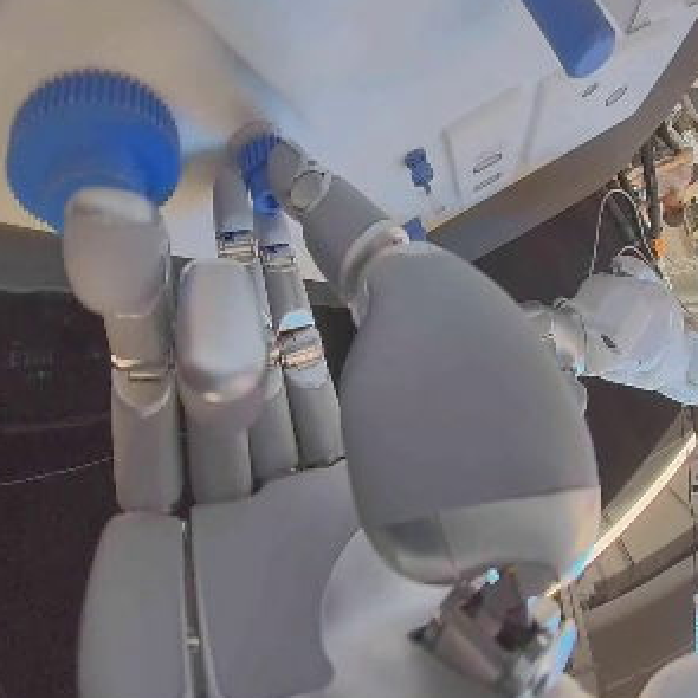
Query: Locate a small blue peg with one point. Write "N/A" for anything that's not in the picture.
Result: x=256, y=150
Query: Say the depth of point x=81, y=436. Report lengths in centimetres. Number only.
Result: 53.8
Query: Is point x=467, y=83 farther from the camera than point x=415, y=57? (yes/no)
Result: yes
